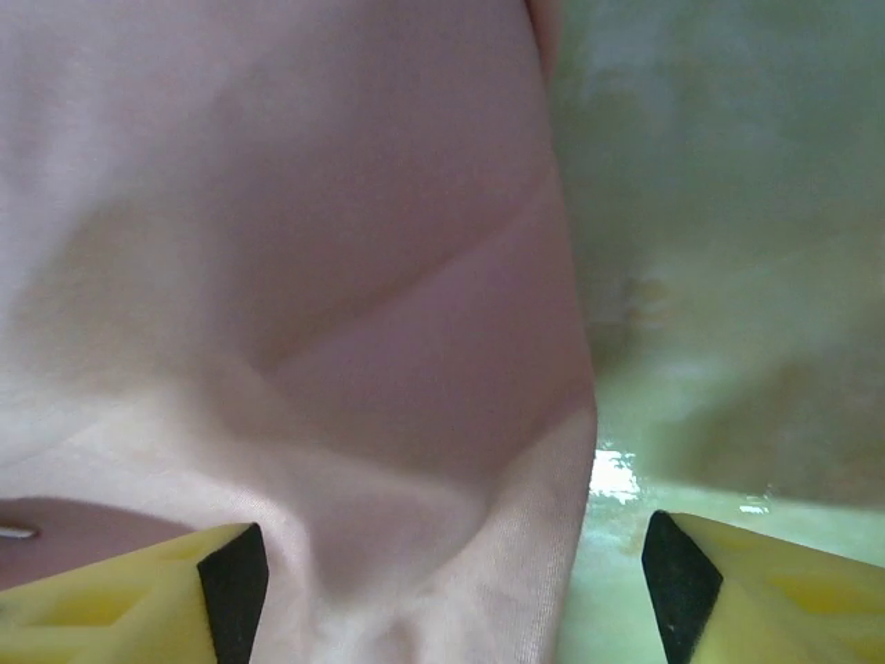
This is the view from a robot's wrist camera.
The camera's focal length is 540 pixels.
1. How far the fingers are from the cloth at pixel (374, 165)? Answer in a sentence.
The Euclidean distance from the gripper fingertips to the cloth at pixel (374, 165) is 6.7cm.
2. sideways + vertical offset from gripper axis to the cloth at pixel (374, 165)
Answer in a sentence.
To line the gripper up with the cloth at pixel (374, 165) in its own frame, it should move 1.4cm to the left and 5.9cm up.
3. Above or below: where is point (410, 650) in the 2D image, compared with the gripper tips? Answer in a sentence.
In the 2D image, point (410, 650) is below the gripper tips.
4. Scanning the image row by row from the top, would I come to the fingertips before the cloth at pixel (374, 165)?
No.
